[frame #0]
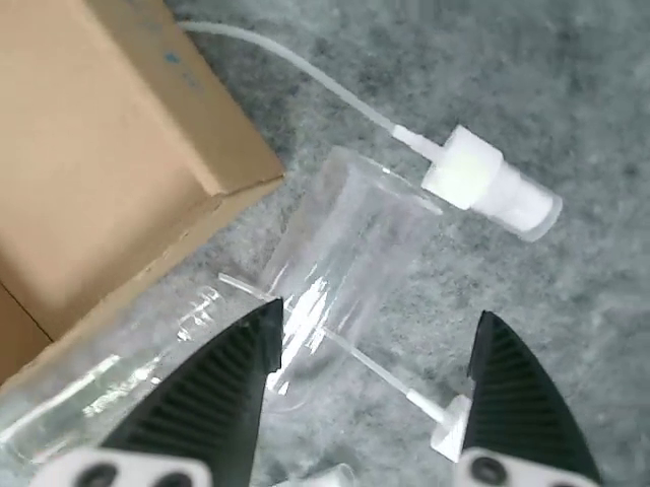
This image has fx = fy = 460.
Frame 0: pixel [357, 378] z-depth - 20.0 centimeters.
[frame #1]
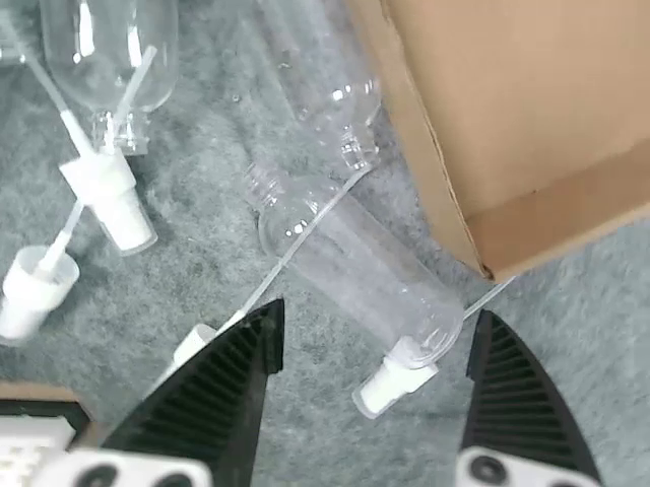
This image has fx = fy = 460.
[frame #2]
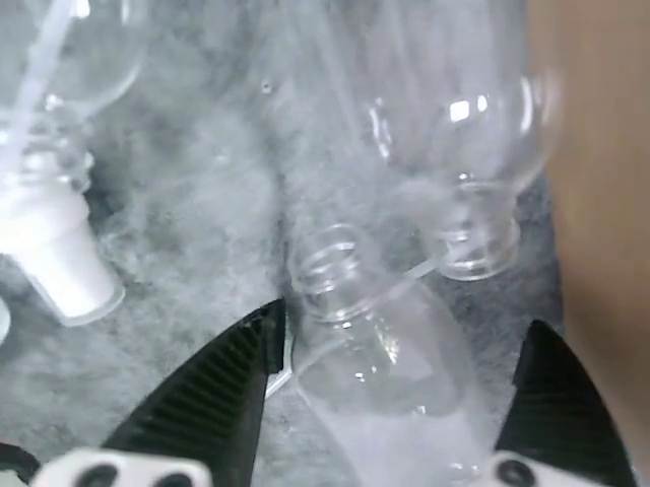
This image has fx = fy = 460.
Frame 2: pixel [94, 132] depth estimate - 11.7 centimeters.
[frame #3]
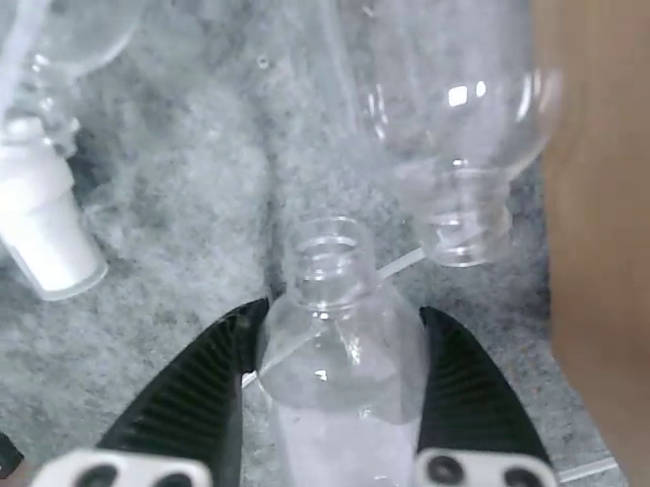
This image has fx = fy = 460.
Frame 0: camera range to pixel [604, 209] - 15.1 centimeters.
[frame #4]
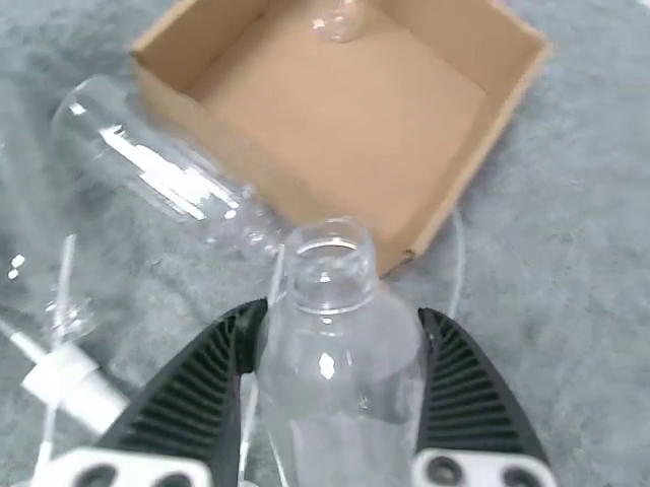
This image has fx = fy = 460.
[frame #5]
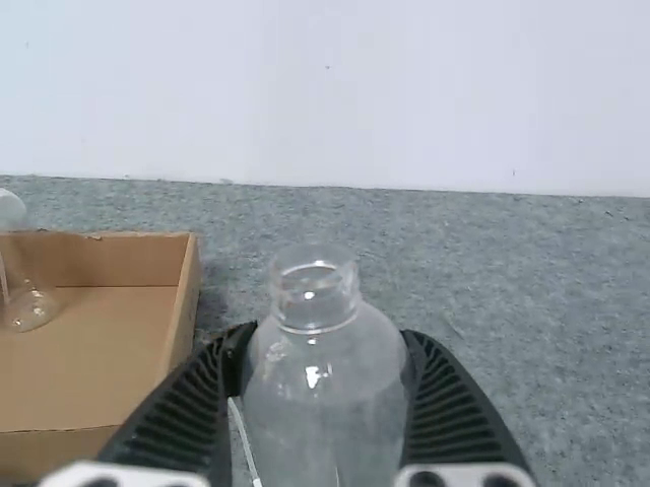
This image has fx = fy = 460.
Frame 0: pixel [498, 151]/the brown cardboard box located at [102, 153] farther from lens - The brown cardboard box located at [102, 153].
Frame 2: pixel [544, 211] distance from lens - 13.2 centimeters.
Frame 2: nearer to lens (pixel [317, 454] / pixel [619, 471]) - Pixel [619, 471].
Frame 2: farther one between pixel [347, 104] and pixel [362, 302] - Pixel [362, 302].
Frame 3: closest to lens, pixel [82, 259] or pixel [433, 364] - Pixel [433, 364].
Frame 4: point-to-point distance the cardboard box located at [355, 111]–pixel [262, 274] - 11.3 centimeters.
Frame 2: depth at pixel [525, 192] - 12.8 centimeters.
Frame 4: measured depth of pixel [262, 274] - 23.7 centimeters.
